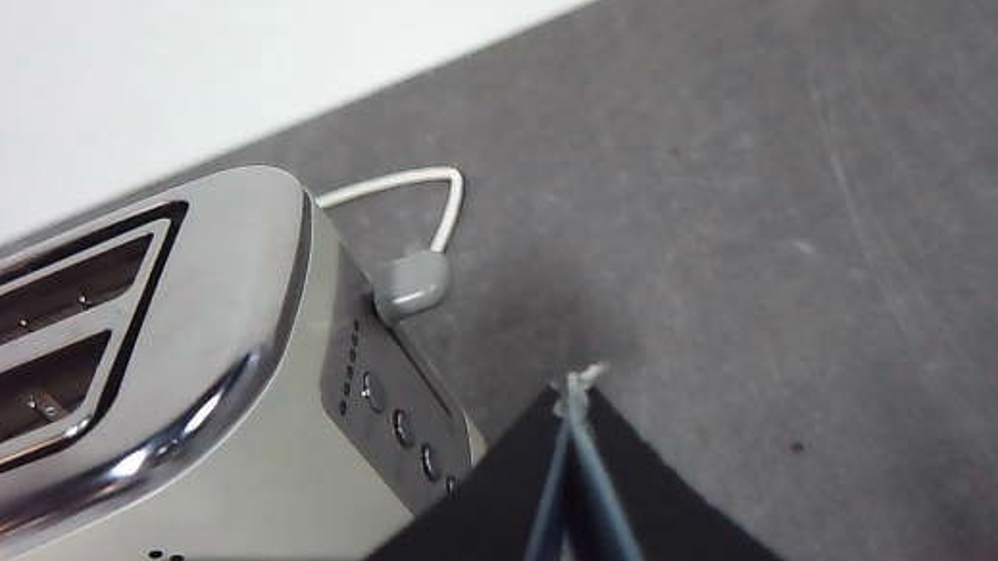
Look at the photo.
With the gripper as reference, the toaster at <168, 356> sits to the left.
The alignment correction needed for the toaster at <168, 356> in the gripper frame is 4.6 in left and 1.9 in down.
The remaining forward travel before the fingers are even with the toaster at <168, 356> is 4.0 in.
